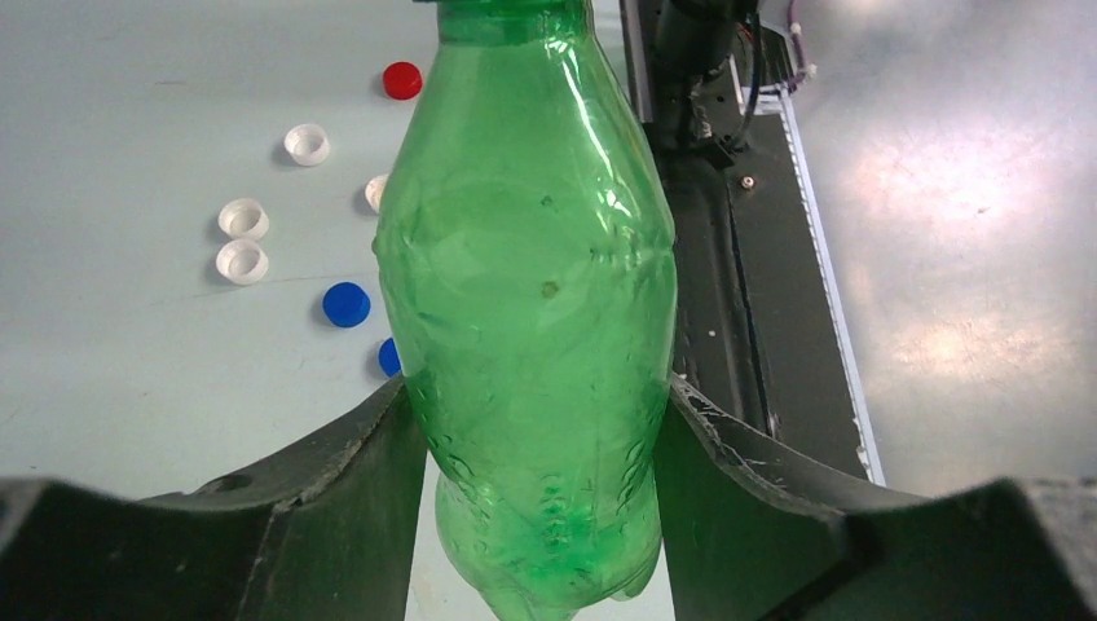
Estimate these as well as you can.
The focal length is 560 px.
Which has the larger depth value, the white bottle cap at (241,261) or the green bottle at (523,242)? The more distant is the white bottle cap.
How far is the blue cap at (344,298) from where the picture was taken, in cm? Approximately 38.4 centimeters.
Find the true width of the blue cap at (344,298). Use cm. I'd estimate 3.0 centimeters.
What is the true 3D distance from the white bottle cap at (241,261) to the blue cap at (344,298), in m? Around 0.086 meters.
